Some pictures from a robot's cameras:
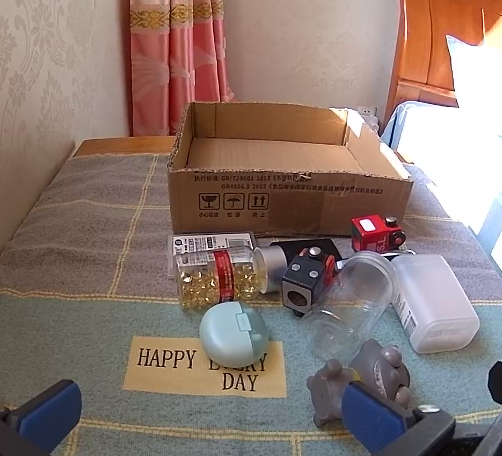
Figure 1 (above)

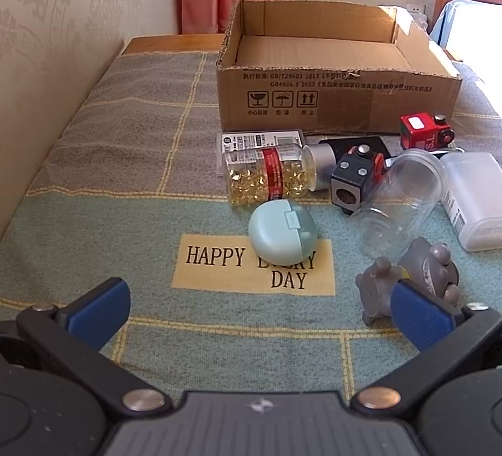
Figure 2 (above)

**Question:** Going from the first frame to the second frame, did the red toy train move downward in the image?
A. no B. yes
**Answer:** A.

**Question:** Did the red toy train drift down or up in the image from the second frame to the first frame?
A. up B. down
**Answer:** B.

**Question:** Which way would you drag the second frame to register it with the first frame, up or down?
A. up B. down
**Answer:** B.

